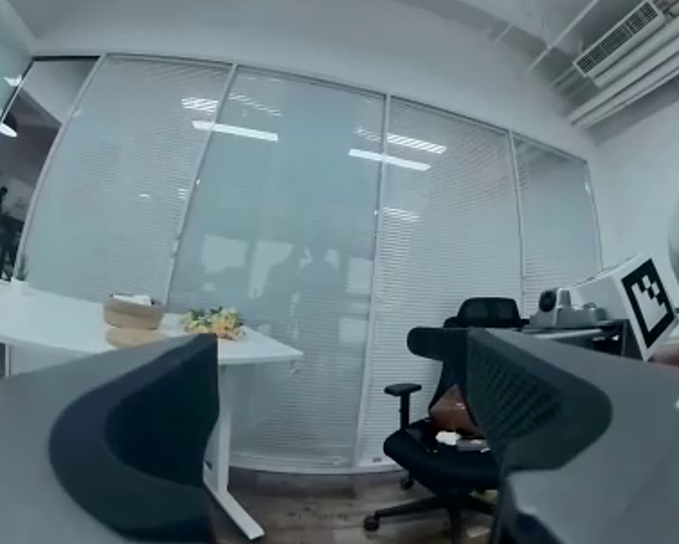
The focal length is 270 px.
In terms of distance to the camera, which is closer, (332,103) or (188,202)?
(188,202)

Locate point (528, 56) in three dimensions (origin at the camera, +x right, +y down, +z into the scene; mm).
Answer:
(2015, -2143, 1871)

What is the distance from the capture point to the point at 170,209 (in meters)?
1.346

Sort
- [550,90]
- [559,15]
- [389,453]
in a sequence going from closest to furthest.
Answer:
[389,453] < [559,15] < [550,90]

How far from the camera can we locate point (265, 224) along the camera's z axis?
143.0cm

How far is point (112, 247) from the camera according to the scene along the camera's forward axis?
1287 millimetres

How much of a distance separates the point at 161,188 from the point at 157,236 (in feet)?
0.919

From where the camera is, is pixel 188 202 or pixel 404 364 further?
pixel 404 364

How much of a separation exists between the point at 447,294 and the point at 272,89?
1.708 m

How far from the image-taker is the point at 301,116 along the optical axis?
148.0 centimetres

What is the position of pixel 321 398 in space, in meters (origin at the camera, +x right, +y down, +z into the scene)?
(-0.097, 0.680, 1.450)

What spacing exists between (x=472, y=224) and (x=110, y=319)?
1901mm

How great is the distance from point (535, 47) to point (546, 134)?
1044 millimetres

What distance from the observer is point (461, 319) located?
1.452 meters

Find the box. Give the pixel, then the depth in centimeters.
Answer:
[134,314], 77.7 centimeters

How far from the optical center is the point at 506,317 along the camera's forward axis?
130.1cm

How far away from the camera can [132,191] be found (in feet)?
4.304

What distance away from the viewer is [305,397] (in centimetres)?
143.5
